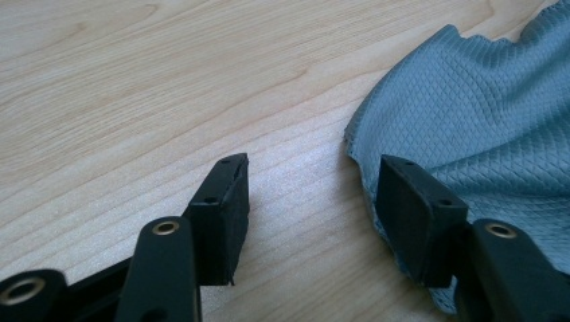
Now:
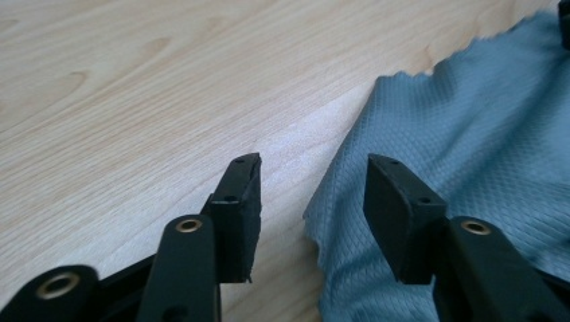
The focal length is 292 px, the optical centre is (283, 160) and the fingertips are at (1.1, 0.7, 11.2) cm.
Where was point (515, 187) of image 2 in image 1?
out of view
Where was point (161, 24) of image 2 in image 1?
out of view
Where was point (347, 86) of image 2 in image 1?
[403, 27]
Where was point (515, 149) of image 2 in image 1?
out of view
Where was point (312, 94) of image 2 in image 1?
[366, 32]
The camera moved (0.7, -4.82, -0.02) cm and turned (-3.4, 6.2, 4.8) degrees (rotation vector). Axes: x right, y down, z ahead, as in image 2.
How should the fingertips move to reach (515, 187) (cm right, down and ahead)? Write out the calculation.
Same point in image 1: out of view, so can't triangulate
Depth ≈ 12.0 cm
Right of the camera = (x - centre x) · depth / focal length = (515 - 283) · 12.0 / 292 = 9.5 cm
Down from the camera = (y - centre y) · depth / focal length = (187 - 160) · 12.0 / 292 = 1.1 cm
Offset = (right, down, depth) - fingertips = (9.5, 1.1, 12.0) - (1.1, 0.7, 11.2) = (8.4, 0.4, 0.8) cm
Between the fingers? no
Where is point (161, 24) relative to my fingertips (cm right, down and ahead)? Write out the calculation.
Same point in image 1: out of view, so can't triangulate
Depth ≈ 18.2 cm
Right of the camera ≈ -7.7 cm
Down from the camera ≈ -8.6 cm
Offset = (right, down, depth) - fingertips = (-7.7, -8.6, 18.2) - (1.1, 0.7, 11.2) = (-8.8, -9.3, 7.0) cm
Between the fingers? no
